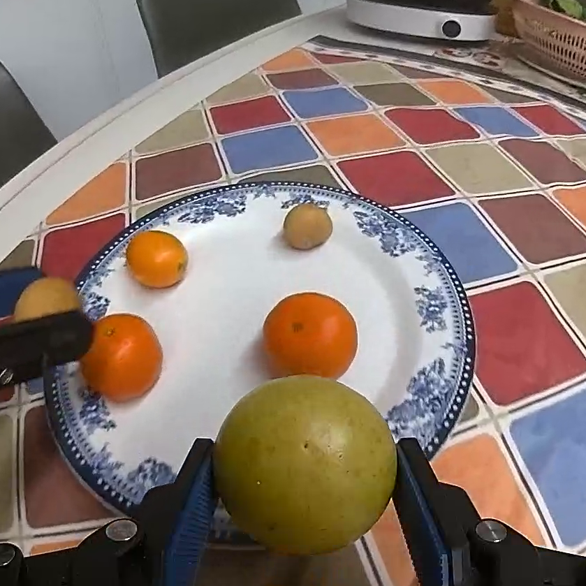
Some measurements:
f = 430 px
Q1. Find the depth of the blue-rimmed plate seen at column 405, row 297.
A) 0.21 meters
B) 0.10 meters
C) 0.45 meters
A1. A

Q2. In terms of depth, which comes first from the camera: the large round yellow-green fruit seen at column 304, row 455 or the small tan fruit seen at column 308, row 225?
A) the large round yellow-green fruit
B) the small tan fruit
A2. A

Q3. Determine the physical width of the large round yellow-green fruit seen at column 304, row 455.
A) 0.10 meters
B) 0.07 meters
C) 0.03 meters
D) 0.04 meters
A3. D

Q4. Estimate the small tan fruit seen at column 308, row 225's real width, not how big it looks in the image. Roughly is fine.
A4. 0.03 meters

